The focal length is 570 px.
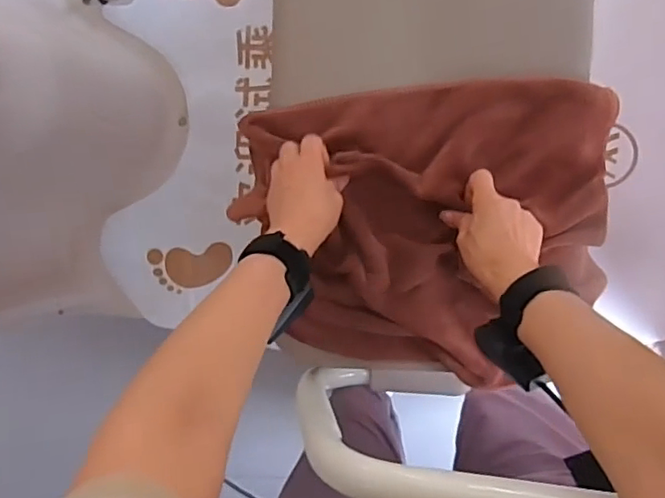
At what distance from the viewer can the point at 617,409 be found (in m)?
0.34

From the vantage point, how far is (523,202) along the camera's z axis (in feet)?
1.90

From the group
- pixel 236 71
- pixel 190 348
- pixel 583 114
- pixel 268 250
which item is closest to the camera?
pixel 190 348

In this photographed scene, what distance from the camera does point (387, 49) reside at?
57.6 centimetres

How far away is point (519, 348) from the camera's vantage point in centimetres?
45.9

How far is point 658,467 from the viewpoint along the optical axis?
0.31 m

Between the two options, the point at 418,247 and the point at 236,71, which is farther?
the point at 236,71

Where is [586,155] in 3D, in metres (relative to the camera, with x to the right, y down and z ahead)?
(0.256, -0.094, 0.574)

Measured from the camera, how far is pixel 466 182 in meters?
0.57

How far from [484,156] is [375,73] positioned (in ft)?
0.46

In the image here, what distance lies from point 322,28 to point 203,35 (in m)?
0.50

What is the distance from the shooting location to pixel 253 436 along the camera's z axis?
3.020ft

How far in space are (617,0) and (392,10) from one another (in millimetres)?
651

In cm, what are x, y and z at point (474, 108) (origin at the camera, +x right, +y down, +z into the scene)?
(14.3, -14.2, 57.3)

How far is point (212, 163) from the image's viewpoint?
3.380ft

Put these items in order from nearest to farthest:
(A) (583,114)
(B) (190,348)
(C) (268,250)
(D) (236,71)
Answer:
(B) (190,348) < (C) (268,250) < (A) (583,114) < (D) (236,71)

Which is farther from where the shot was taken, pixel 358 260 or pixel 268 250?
pixel 358 260

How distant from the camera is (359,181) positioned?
0.58 m

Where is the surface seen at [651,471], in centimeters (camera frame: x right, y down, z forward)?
(17.5, 12.2, 31.3)

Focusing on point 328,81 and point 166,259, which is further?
point 166,259

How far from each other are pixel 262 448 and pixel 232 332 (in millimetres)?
577

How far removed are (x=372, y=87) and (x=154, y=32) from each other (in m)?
0.60

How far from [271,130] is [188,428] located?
1.149 feet
